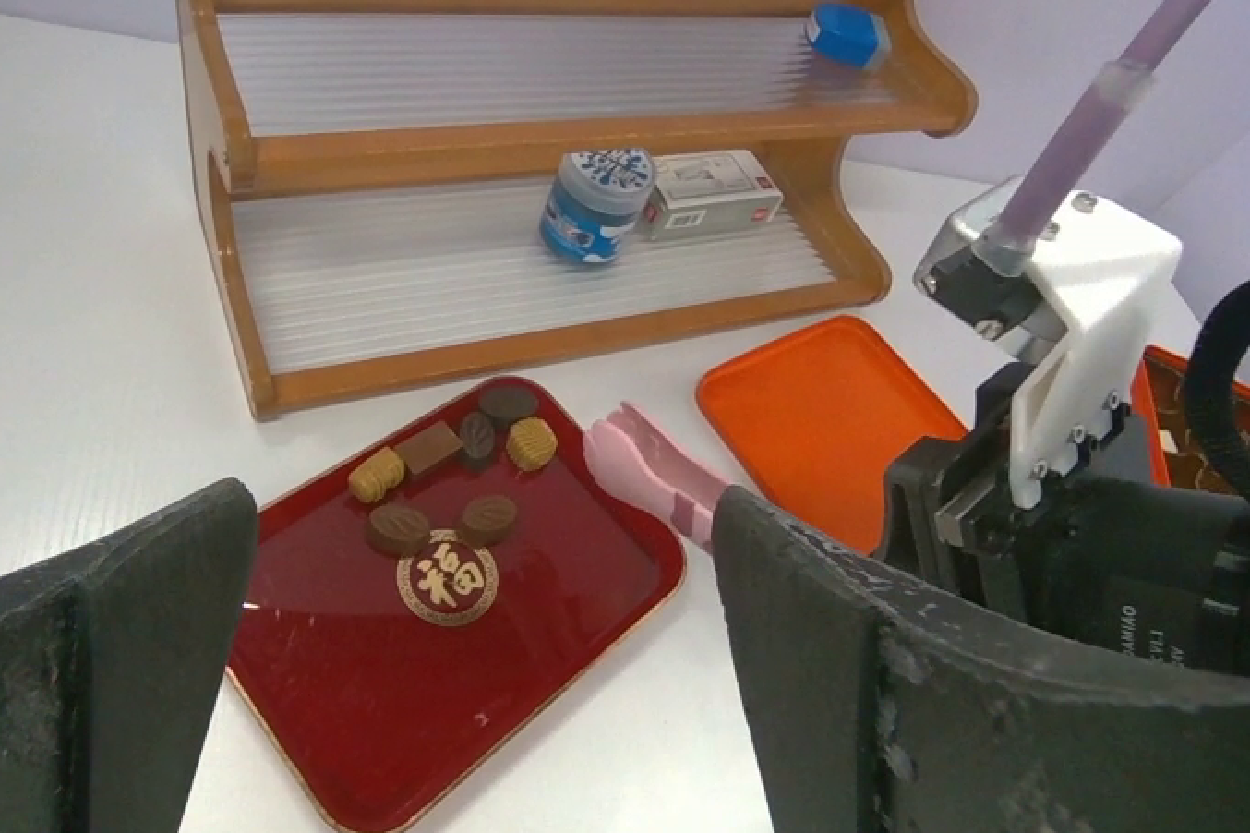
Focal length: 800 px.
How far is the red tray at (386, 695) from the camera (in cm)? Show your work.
Physical size ≈ 17.0 cm
Opposite edges: (321, 475), (533, 715)
Size in the image = √((533 - 321)² + (715 - 475)²) = 320 px
Depth = focal length × physical size / size in the image = 800 × 17.0 / 320 = 42.5 cm
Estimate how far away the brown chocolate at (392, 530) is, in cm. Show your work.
Physical size ≈ 3.5 cm
Opposite edges: (366, 530), (431, 530)
Size in the image = 431 - 366 = 65 px
Depth = focal length × physical size / size in the image = 800 × 3.5 / 65 = 43.1 cm
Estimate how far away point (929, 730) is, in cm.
7.2
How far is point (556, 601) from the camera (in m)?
0.442
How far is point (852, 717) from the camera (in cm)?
8.8
